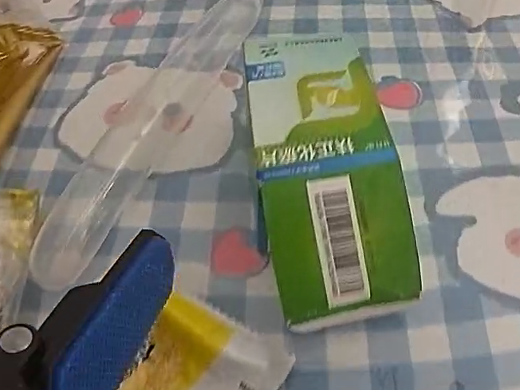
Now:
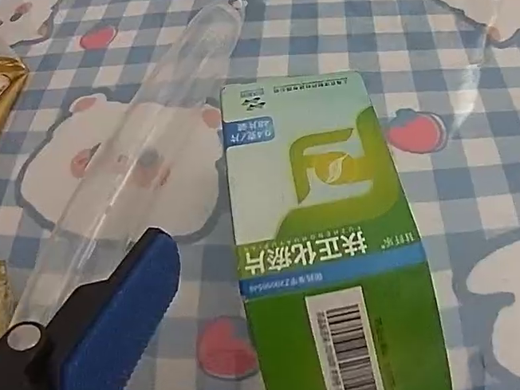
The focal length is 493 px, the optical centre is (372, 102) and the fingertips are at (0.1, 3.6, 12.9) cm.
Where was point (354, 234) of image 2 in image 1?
[344, 140]
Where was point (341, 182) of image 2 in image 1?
[336, 105]
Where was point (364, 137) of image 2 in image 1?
[354, 77]
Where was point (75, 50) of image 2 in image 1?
[106, 26]
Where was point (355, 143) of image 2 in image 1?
[347, 80]
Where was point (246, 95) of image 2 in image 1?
[264, 46]
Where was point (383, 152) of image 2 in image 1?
[369, 91]
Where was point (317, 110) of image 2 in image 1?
[318, 58]
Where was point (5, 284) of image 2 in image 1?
[42, 206]
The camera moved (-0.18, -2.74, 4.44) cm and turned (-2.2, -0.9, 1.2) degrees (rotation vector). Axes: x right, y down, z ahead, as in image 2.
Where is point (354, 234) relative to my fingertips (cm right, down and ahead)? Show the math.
In image 1: (344, 140)
Lens distortion: small
With the camera's turn undone = (344, 140) rotated by (2.2, 0.9, -1.2) degrees = (352, 121)
Disparity in y = 121 - 234 = -113 px
Pixels from centre = 121 - 102 = 19 px
Depth = (focal length * move down - pixels from centre * move ahead) / disparity = (493 * (-2.74) - 19 * 4.44) / (-113) = (-1350.82 - 84.36) / (-113) = -1435.18 / (-113) = 12.7 cm
Right of the camera = (x - centre x) * depth / focal length = (354 - 372) * 12.7 / 493 = -0.5 cm
Down from the camera = (y - centre y) * depth / focal length = (234 - 102) * 12.7 / 493 = 3.4 cm
From the fingertips = (right, down, depth) - fingertips = (-0.5, 3.4, 12.7) - (0.1, 3.6, 12.9) = (-0.6, -0.2, -0.2) cm
Is that point where the fingertips would close? yes
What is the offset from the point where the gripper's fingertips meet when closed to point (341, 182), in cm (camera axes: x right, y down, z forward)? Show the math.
In image 1: (336, 105)
Lens distortion: small
With the camera's turn undone = (336, 105) rotated by (2.2, 0.9, -1.2) degrees = (344, 87)
Disparity in y = 87 - 182 = -95 px
Pixels from centre = 87 - 102 = -15 px
Depth = (focal length * move down - pixels from centre * move ahead) / disparity = (493 * (-2.74) - (-15) * 4.44) / (-95) = (-1350.82 - (-66.6)) / (-95) = -1284.22 / (-95) = 13.5 cm
Right of the camera = (x - centre x) * depth / focal length = (341 - 372) * 13.5 / 493 = -0.8 cm
Down from the camera = (y - centre y) * depth / focal length = (182 - 102) * 13.5 / 493 = 2.2 cm
From the fingertips = (right, down, depth) - fingertips = (-0.8, 2.2, 13.5) - (0.1, 3.6, 12.9) = (-0.9, -1.4, 0.6) cm
Is that point where the fingertips would close? maybe
